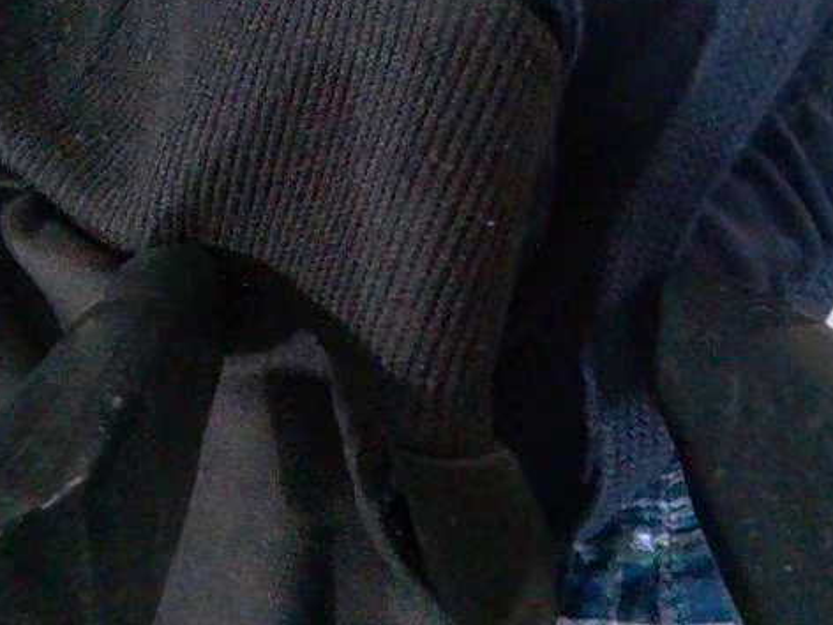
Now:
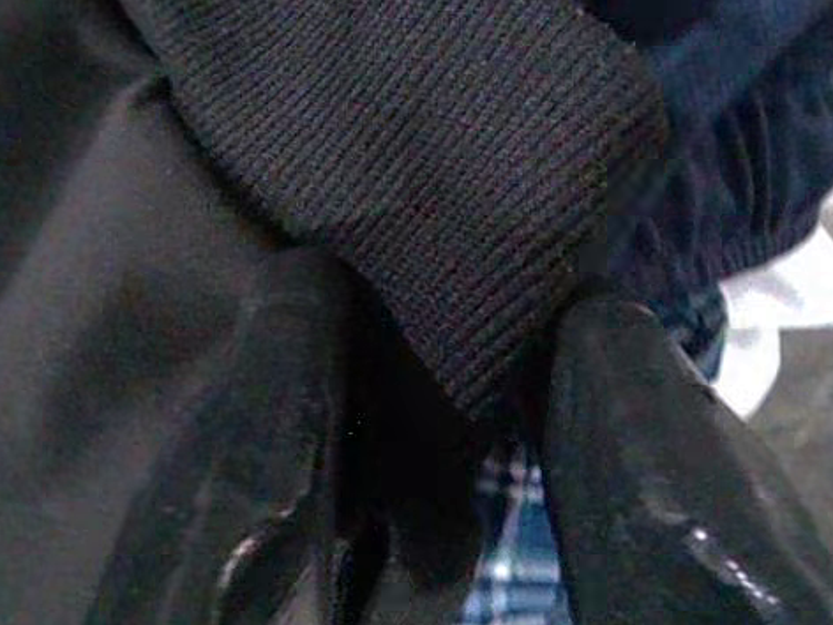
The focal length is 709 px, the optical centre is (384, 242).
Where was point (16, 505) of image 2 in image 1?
out of view
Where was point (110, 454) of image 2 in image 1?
out of view
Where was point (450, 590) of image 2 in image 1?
on the gripper
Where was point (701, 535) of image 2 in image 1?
on the gripper
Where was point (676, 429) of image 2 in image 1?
on the gripper
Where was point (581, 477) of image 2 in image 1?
on the gripper
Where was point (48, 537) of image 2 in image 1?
out of view
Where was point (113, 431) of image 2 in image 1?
out of view
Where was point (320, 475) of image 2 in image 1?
on the gripper
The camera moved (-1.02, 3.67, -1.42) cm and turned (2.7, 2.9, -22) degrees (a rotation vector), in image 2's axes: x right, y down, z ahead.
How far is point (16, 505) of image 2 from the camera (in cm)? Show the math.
Match in image 1: out of view, so can't triangulate
Depth ~ 9.7 cm
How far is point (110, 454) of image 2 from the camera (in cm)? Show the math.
Match in image 1: out of view, so can't triangulate
Depth ~ 9.8 cm
